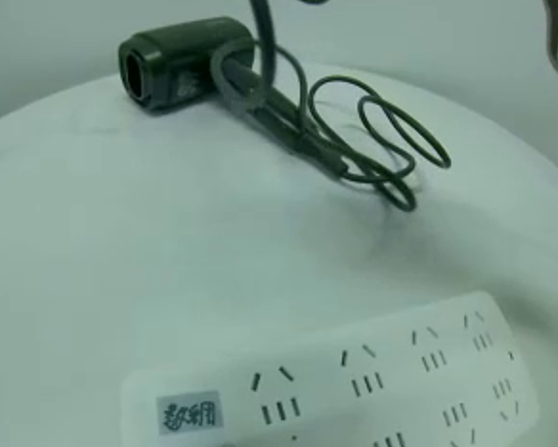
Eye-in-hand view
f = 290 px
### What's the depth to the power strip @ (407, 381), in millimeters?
About 120 millimeters.

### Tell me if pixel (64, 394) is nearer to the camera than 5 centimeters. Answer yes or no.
No.

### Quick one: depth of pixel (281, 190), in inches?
About 8.6 inches.

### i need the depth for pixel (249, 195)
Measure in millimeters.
About 208 millimeters.

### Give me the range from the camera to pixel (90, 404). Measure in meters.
About 0.097 meters.

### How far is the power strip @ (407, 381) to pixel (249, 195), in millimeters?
About 153 millimeters.

